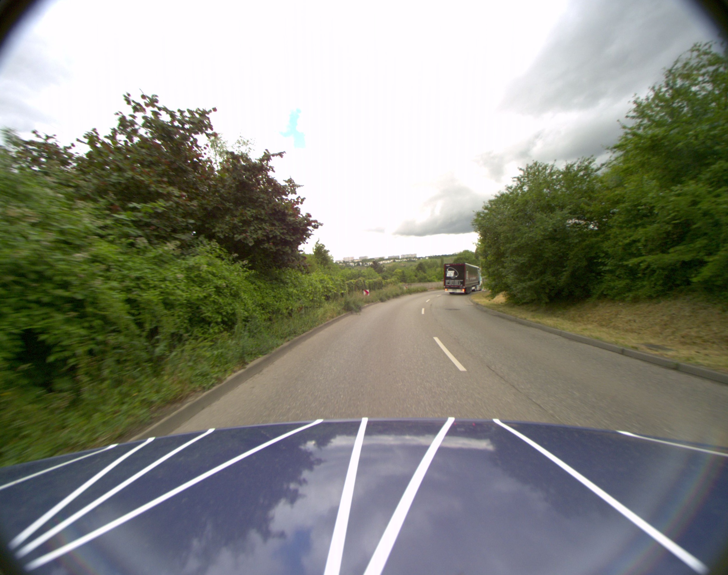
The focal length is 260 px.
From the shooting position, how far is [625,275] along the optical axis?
26.7 feet

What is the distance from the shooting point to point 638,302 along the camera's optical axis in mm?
7839

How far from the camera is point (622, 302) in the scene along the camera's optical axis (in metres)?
8.16

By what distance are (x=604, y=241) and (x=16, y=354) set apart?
13.5 meters

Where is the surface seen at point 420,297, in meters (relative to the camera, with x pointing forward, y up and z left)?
(29.09, -0.77, -6.28)

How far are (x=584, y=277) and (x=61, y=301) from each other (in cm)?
1462

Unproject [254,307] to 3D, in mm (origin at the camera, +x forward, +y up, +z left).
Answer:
(6727, -443, 2916)

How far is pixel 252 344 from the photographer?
6.05 meters

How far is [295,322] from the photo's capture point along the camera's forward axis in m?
7.74

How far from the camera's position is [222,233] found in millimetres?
6444

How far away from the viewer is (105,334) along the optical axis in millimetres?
2705

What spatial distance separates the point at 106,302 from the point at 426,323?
991cm

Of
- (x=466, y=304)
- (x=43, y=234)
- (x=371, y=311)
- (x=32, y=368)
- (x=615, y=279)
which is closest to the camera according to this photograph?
(x=32, y=368)

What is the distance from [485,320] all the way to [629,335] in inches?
200

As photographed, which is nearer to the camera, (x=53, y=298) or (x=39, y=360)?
(x=53, y=298)

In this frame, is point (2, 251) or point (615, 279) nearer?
point (2, 251)

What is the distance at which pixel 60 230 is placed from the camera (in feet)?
10.2

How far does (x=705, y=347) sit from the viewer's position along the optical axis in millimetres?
5310

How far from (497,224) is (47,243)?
530 inches

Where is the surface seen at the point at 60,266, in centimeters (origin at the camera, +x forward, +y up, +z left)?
(286, 27, 340)

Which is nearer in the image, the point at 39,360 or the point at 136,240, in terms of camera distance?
the point at 39,360

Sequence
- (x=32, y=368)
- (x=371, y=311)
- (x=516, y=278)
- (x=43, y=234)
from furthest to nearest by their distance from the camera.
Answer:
(x=371, y=311)
(x=516, y=278)
(x=43, y=234)
(x=32, y=368)

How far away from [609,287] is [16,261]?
13218 mm
